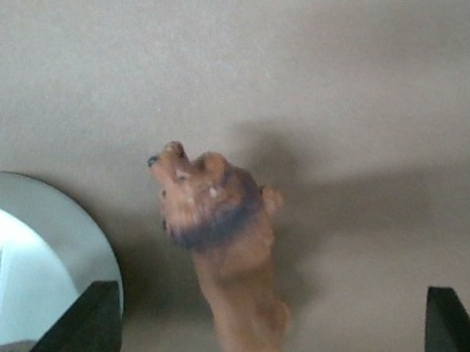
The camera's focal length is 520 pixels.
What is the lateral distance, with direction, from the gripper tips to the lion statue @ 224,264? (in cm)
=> left: 1.8cm
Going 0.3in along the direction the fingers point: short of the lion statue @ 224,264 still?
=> yes
